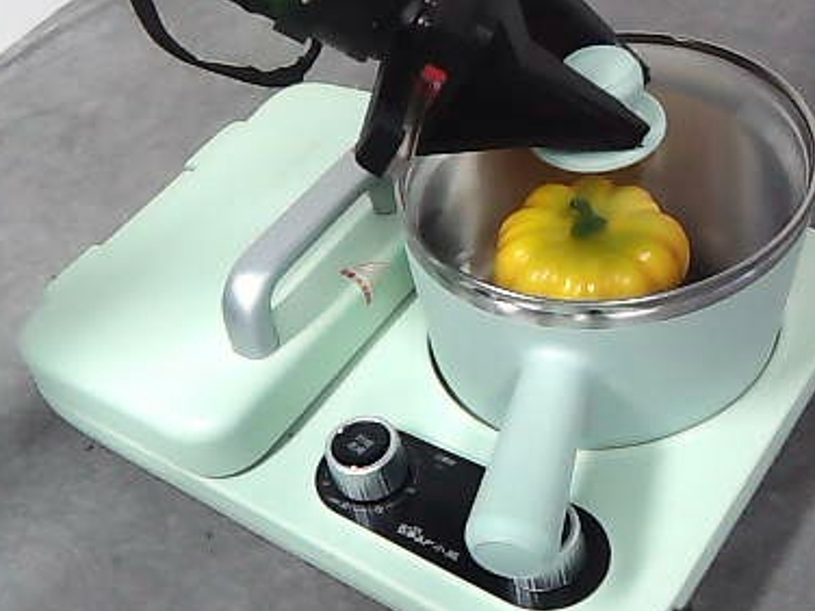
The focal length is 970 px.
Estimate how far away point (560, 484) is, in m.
0.326
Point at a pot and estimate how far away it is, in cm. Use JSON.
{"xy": [562, 375], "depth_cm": 36.5}
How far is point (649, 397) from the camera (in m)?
0.381
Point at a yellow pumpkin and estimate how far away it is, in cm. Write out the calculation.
Location: (586, 241)
Opposite edges: (499, 239), (686, 239)
Apparent size = 686 − 499 = 187 px
True size ≈ 7.7 cm
Distance from the camera = focal length × true size / apparent size = 970 × 7.7 / 187 = 39.9 cm
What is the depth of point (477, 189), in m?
0.438
